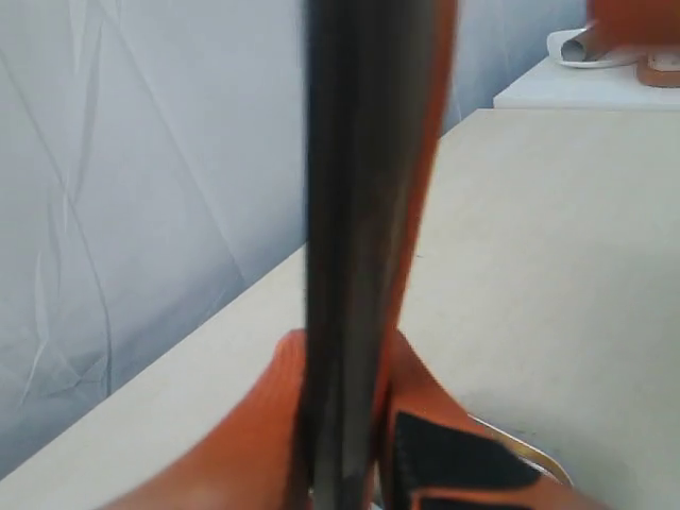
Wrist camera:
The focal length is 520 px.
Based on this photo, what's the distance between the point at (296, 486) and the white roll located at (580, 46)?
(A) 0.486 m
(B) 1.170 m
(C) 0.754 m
B
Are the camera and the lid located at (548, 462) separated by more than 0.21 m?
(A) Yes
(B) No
A
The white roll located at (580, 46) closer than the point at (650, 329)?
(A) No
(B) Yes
A
